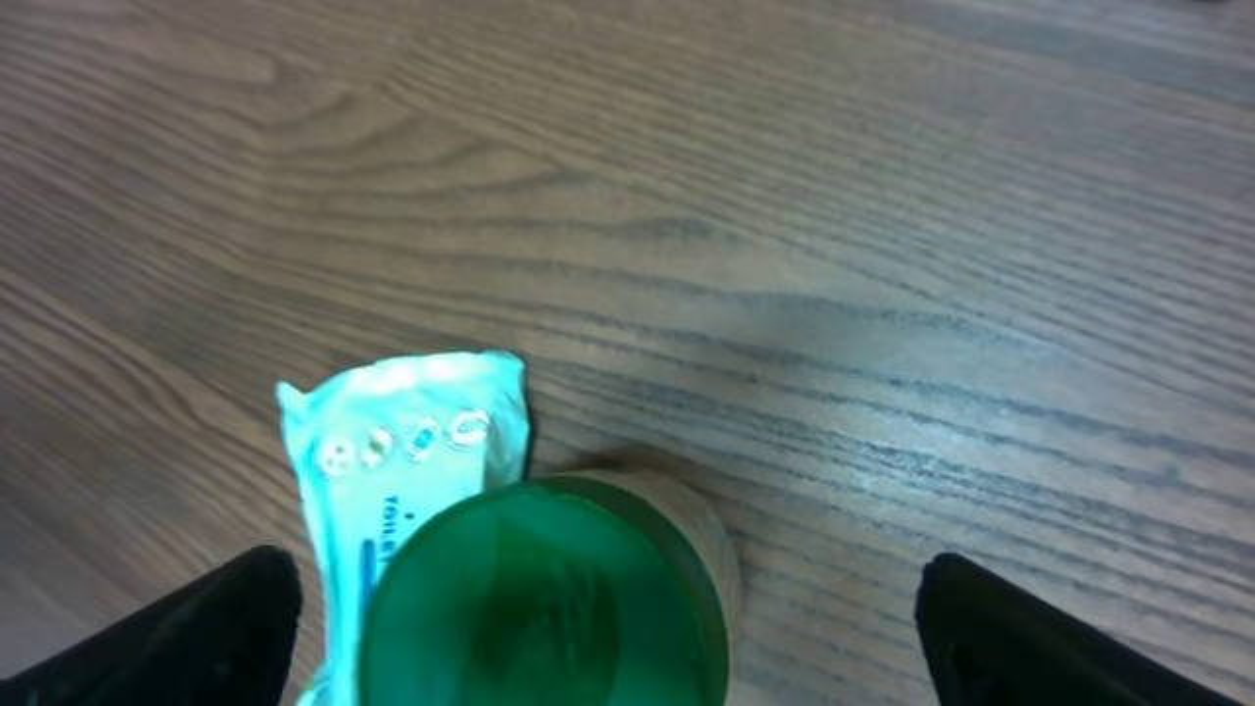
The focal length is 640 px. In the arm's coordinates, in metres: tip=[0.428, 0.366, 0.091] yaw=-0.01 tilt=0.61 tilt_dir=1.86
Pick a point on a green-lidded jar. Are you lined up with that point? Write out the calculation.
Green-lidded jar: pixel (540, 601)
Spot straight below the gripper: (636, 567)
Gap right in the picture ≈ -0.017 m
Gap up in the picture ≈ -0.006 m
Picture right, in the arm's axes = (cos(yaw), sin(yaw)) = (cos(-0.01), sin(-0.01)) = (1.000, -0.010)
Picture up, in the arm's axes = (-sin(yaw), cos(yaw)) = (0.010, 1.000)
Move = gap right * picture right + gap up * picture up = -0.017 * (1.000, -0.010) + (-0.006) * (0.010, 1.000) = (-0.017, -0.006) m
Target = tip + move = (0.428, 0.366) + (-0.017, -0.006) = (0.411, 0.360) m
Length of the move = sqrt((-0.017)^2 + (-0.006)^2) = 0.018 m
Lined up (within 0.02 m)? 0.018 < 0.02, so yes
